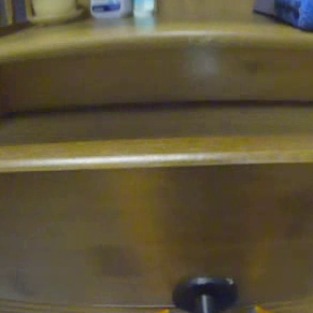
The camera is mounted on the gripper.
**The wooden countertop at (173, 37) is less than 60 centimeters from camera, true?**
yes

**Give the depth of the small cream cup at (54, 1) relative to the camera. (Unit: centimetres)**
46.9 centimeters

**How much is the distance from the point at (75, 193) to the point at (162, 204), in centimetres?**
3.0 centimeters

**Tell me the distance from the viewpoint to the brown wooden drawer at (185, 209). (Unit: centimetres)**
11.8 centimeters

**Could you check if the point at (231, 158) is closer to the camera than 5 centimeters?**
no

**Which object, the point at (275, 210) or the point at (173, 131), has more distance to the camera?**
the point at (173, 131)

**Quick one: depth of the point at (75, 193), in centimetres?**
11.7 centimeters

